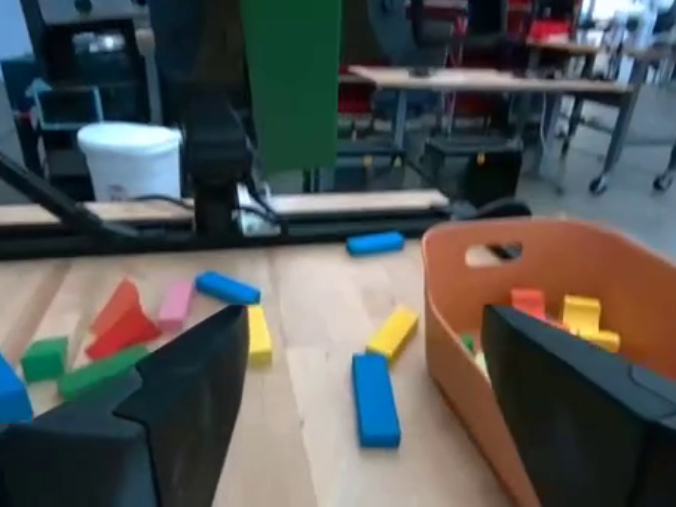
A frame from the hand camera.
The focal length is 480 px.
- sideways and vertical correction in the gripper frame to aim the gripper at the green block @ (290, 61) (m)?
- Move the gripper 0.018m to the left and 0.055m up.
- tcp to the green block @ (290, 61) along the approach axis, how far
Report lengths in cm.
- Roughly 4.1cm ahead of the tips.
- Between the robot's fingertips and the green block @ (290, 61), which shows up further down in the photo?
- The robot's fingertips are further down in the photo.
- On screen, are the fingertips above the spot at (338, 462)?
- Yes.
